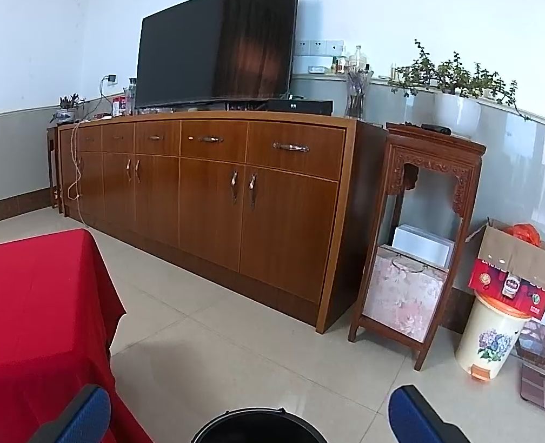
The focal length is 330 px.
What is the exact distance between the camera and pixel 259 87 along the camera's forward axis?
1.465 metres

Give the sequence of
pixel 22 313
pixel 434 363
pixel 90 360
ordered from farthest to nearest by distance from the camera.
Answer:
pixel 434 363 > pixel 22 313 > pixel 90 360

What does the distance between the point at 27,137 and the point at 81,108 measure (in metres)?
0.557

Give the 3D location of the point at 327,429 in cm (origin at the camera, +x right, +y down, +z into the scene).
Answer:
(15.5, 53.5, 74.2)

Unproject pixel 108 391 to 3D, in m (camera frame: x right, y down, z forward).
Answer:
(-0.214, 0.213, 0.351)

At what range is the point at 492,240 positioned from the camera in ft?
2.988

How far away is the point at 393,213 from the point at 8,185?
2963 mm

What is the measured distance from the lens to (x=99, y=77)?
2415 mm

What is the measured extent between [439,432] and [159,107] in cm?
209.9

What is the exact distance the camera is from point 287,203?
117.5cm

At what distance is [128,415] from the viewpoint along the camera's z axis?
373 mm

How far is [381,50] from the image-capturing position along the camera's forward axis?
1274 mm

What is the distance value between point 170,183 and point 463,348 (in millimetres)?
1440

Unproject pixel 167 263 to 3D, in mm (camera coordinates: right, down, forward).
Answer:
(-539, 206, 1639)

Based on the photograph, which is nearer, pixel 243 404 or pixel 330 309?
pixel 243 404

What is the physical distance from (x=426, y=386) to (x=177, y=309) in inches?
38.27

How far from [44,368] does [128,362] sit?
69.4 cm

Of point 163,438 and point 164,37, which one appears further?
point 164,37

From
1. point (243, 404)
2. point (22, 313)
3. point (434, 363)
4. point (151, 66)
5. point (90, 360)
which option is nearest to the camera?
point (90, 360)

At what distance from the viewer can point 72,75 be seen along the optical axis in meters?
2.534

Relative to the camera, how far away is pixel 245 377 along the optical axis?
2.997ft

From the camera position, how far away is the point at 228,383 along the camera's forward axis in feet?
2.897
